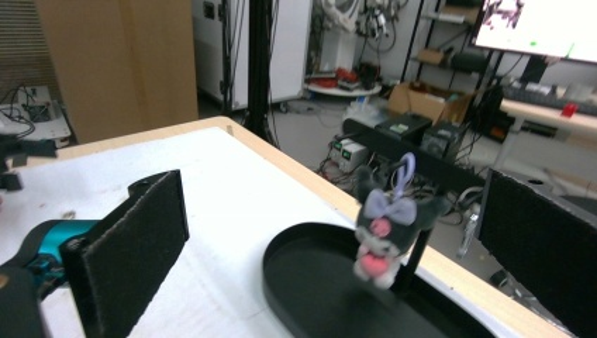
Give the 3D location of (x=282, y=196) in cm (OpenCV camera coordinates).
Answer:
(-2.7, 4.8, 52.7)

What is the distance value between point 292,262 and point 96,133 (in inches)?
75.47

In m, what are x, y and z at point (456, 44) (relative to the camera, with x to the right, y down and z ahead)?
(1.430, -1.118, 2.740)

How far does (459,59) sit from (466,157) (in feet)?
3.186

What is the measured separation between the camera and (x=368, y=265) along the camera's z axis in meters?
0.324

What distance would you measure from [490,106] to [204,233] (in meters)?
2.449

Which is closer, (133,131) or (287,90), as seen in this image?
(133,131)

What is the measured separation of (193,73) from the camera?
2020mm

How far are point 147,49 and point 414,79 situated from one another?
242.9 centimetres

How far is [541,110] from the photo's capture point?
3.830ft

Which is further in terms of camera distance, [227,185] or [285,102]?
[285,102]

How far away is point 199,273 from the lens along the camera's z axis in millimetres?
375

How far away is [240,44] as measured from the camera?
180.6 cm

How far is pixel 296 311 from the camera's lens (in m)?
0.342

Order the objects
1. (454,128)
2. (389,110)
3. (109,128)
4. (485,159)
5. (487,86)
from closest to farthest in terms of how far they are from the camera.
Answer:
(454,128)
(109,128)
(485,159)
(487,86)
(389,110)

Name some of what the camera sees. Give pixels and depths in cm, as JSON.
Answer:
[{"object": "toy", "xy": [383, 233], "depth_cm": 29.8}, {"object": "thin post", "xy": [414, 265], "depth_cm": 34.8}]

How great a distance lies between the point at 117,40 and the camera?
169.0 centimetres

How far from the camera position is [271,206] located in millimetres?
501
